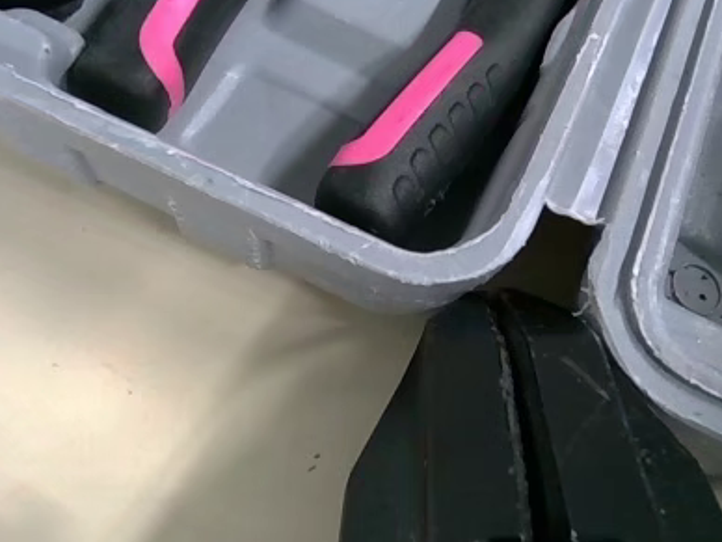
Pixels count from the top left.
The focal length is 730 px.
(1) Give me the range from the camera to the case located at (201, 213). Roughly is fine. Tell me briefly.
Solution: Approximately 9 cm.
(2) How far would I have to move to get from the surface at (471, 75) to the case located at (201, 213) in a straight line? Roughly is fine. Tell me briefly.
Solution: ~4 cm
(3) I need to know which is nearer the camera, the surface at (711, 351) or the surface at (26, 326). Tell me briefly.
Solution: The surface at (711, 351) is in front.
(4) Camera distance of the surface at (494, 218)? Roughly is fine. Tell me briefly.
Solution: It's about 8 cm away.
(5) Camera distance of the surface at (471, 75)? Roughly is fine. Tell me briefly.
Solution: 9 cm, roughly.
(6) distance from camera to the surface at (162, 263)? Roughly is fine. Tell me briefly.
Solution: I'd estimate 11 cm.
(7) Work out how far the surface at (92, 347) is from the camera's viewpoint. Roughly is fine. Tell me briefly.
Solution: 10 cm or so.
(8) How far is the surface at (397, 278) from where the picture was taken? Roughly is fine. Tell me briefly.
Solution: Close to 8 cm.
